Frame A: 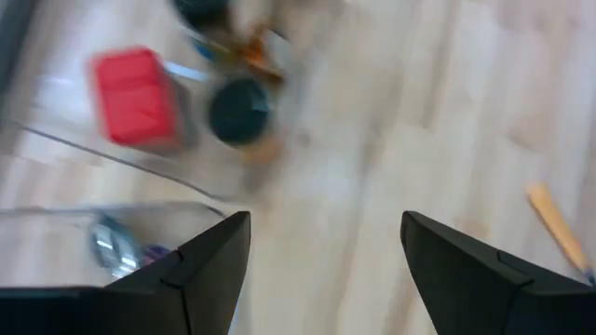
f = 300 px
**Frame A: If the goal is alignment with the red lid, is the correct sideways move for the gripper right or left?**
left

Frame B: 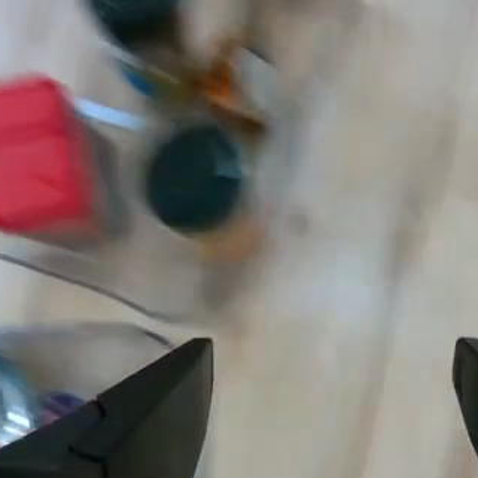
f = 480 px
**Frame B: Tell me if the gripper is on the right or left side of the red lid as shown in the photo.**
right

